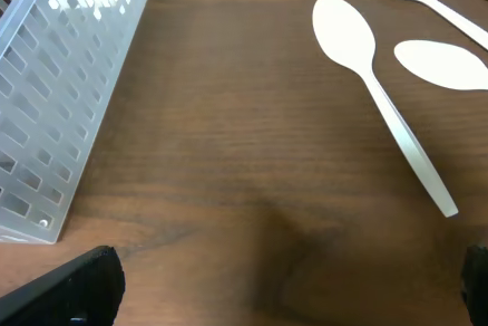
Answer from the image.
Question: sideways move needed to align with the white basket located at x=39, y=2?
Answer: Should be 12.2 centimeters left.

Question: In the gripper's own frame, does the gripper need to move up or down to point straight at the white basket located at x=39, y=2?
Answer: Move the gripper up.

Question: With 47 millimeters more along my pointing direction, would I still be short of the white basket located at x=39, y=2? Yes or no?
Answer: Yes.

